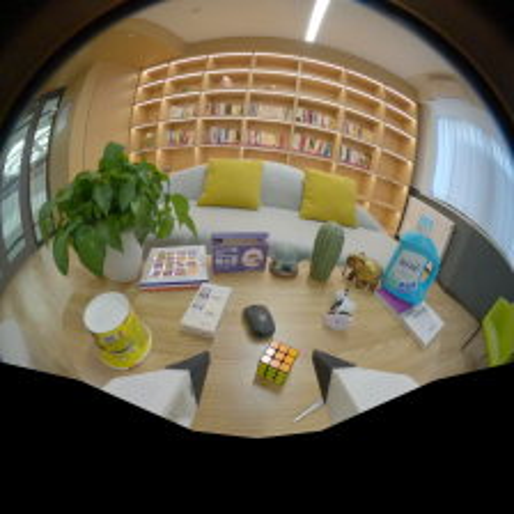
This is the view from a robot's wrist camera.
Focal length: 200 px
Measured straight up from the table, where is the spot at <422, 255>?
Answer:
17.8 cm
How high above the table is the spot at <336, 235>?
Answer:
15.5 cm
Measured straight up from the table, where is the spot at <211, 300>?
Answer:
2.5 cm
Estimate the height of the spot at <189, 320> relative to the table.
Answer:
2.6 cm
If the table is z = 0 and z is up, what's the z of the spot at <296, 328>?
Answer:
0.0 cm
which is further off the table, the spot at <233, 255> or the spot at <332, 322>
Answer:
The spot at <233, 255>
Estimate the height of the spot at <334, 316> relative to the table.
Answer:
3.7 cm
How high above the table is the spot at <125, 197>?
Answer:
25.6 cm
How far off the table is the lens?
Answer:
35.4 cm
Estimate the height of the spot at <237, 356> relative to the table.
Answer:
0.0 cm
